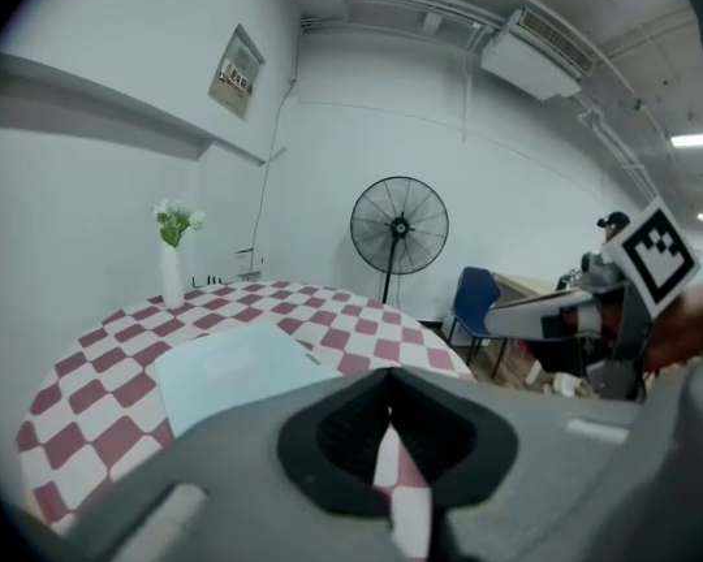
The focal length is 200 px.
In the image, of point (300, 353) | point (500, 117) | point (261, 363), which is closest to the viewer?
point (261, 363)

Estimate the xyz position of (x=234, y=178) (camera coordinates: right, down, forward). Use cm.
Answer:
(-87.5, -73.0, 126.6)

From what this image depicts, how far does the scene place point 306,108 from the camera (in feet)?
4.684

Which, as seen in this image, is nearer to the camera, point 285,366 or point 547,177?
point 285,366

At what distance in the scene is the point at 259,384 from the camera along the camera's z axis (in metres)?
0.266

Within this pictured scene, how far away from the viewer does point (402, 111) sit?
138.3 centimetres

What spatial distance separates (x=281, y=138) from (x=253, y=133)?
0.339 m

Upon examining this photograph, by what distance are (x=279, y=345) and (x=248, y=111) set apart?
5.311ft

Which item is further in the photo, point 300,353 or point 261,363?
point 300,353

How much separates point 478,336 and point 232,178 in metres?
2.071

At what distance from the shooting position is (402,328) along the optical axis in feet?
1.900

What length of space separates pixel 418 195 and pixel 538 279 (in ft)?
6.307

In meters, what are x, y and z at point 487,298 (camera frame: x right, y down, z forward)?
(1.167, 0.166, 1.456)

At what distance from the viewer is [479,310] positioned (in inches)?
57.07

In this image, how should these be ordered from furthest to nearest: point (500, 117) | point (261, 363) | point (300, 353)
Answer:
point (500, 117), point (300, 353), point (261, 363)

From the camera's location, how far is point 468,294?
1.427 m

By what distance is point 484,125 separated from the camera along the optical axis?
1.334m

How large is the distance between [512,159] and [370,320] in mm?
2246

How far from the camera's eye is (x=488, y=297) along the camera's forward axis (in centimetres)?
145.7

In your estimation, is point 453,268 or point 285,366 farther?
point 453,268

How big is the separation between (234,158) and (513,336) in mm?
1716

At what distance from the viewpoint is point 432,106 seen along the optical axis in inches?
52.59

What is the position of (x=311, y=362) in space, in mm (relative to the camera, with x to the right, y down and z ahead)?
(-71, 140, 330)
